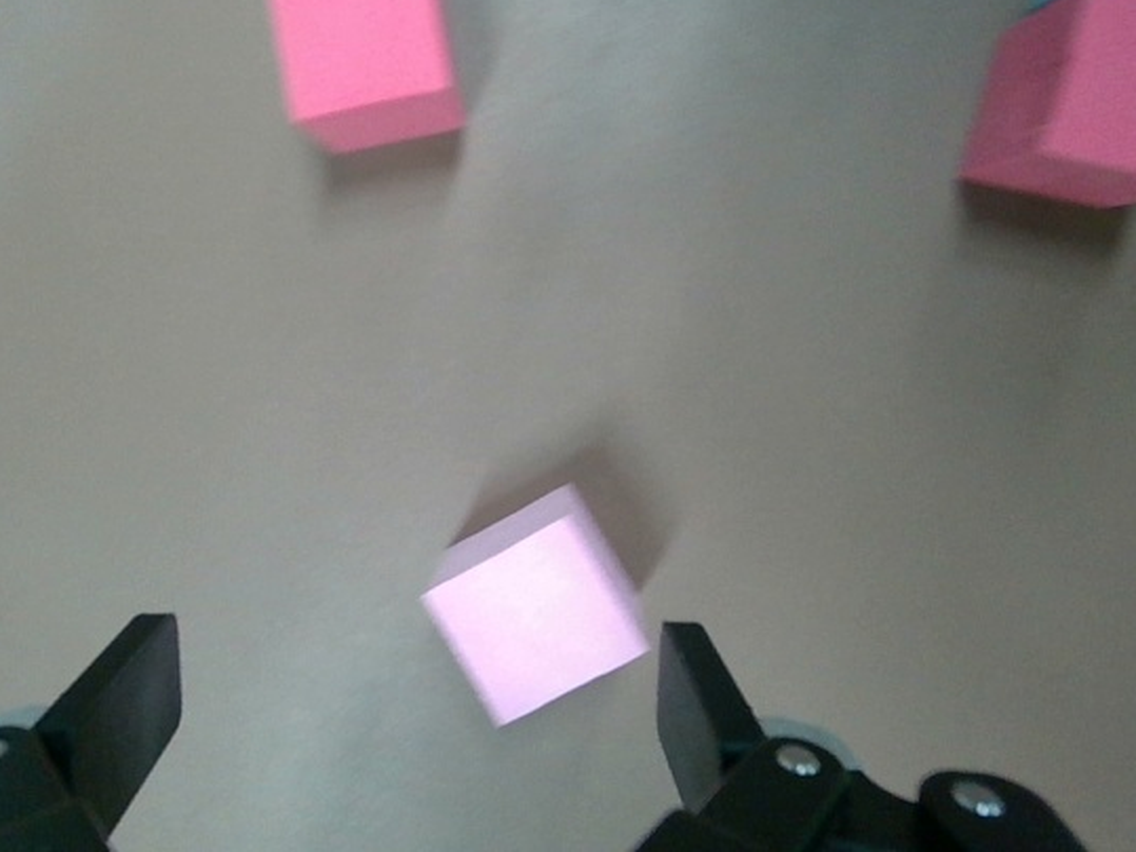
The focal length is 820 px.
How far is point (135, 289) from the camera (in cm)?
38.4
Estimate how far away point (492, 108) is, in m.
0.36
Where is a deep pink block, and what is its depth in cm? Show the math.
Pixel: (1059, 125)
Opposite edges: (1050, 3), (1050, 197)
Size in the image = 197 − 3 = 194 px
True size ≈ 7.3 cm
Depth = focal length × true size ÷ size in the image = 820 × 7.3 ÷ 194 = 30.9 cm
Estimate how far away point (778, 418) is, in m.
0.35
